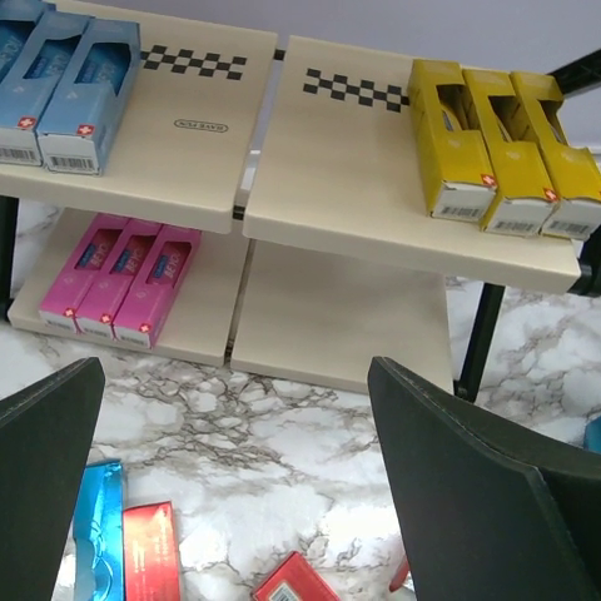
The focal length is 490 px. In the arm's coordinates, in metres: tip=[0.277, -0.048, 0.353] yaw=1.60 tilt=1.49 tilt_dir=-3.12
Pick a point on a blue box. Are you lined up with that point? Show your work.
Blue box: pixel (77, 130)
Where the gripper would land if lowered straight down: (217, 552)
Error right in the image ≈ -0.102 m
Error up in the image ≈ 0.201 m
Image right, in the arm's axes = (cos(yaw), sin(yaw)) = (cos(1.60), sin(1.60)) = (-0.029, 1.000)
Image up, in the arm's axes = (-sin(yaw), cos(yaw)) = (-1.000, -0.029)
Move = error right × image right + error up × image up = -0.102 × (-0.029, 1.000) + 0.201 × (-1.000, -0.029) = (-0.198, -0.108) m
Goal = tip + move = (0.277, -0.048) + (-0.198, -0.108) = (0.079, -0.156) m
Distance to move = √((-0.198)² + (-0.108)²) = 0.226 m
Lined up (within 0.02 m)? 0.226 ≥ 0.02, so no
